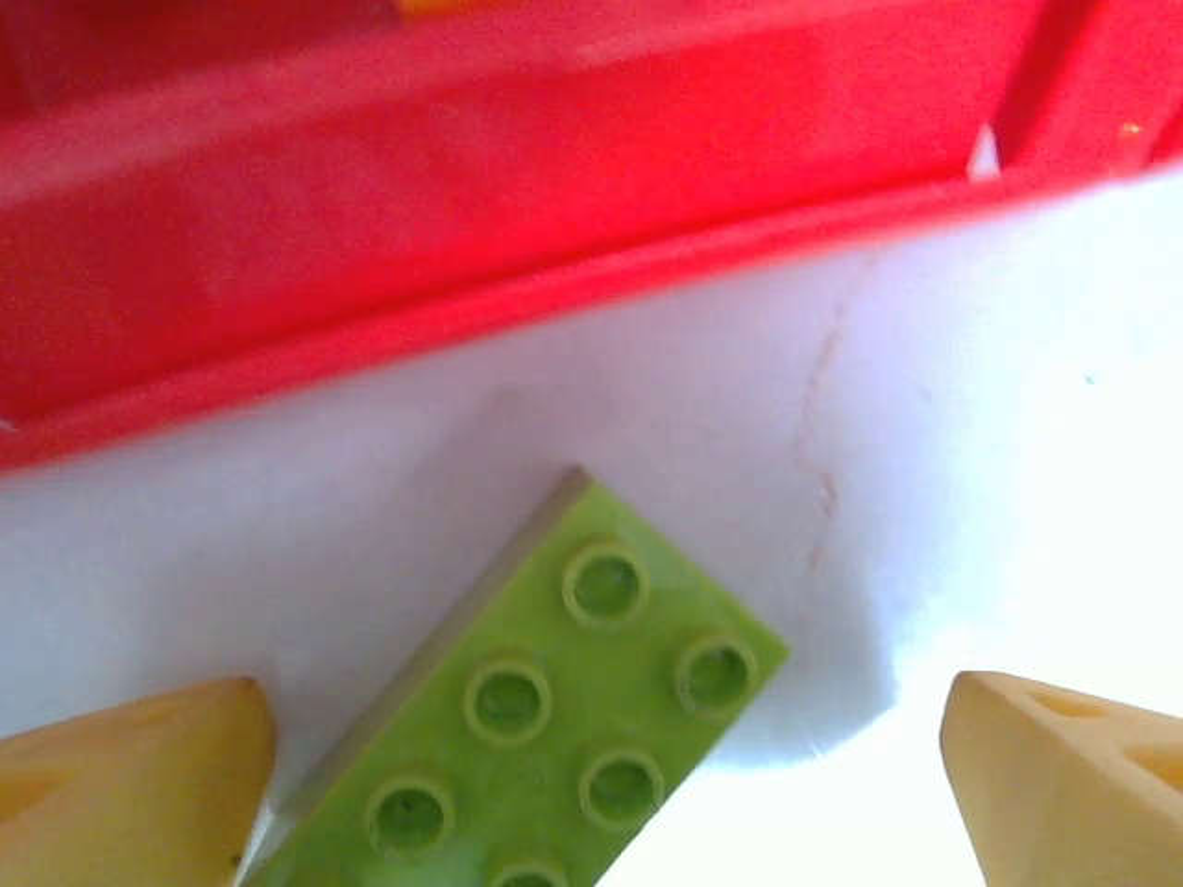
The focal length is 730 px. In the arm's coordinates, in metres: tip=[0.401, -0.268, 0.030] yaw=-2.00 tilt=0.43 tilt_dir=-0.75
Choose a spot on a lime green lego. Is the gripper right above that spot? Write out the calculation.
Lime green lego: at (536, 732)
Spot straight below the gripper: (604, 712)
Offset right in the image ≈ -0.008 m
Offset up in the image ≈ 0.004 m
Image right, in the arm's axes = (cos(yaw), sin(yaw)) = (cos(-2.00), sin(-2.00)) = (-0.416, -0.909)
Image up, in the arm's axes = (-sin(yaw), cos(yaw)) = (0.909, -0.416)
Move = offset right × image right + offset up × image up = -0.008 × (-0.416, -0.909) + 0.004 × (0.909, -0.416) = (0.007, 0.006) m
New position = tip + move = (0.401, -0.268) + (0.007, 0.006) = (0.408, -0.262) m
Distance to move = √(0.007² + 0.006²) = 0.009 m
Lined up (within 0.02 m)? 0.009 < 0.02, so yes
